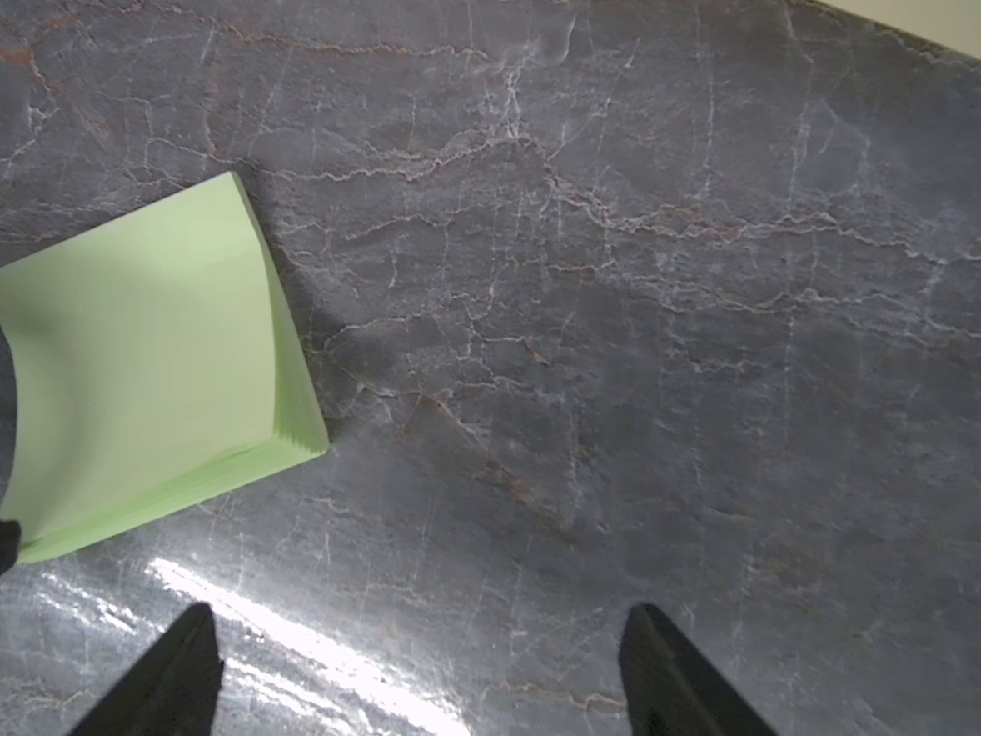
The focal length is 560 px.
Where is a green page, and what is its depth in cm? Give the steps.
Location: (165, 385)
Endpoints: (78, 236), (183, 507)
Size in the image = √((183 − 78)² + (507 − 236)²) = 291 px
True size ≈ 7.8 cm
Depth = focal length × true size / size in the image = 560 × 7.8 / 291 = 15.0 cm
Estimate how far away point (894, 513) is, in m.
0.14
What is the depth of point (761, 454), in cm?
14.6
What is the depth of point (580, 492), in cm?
14.9
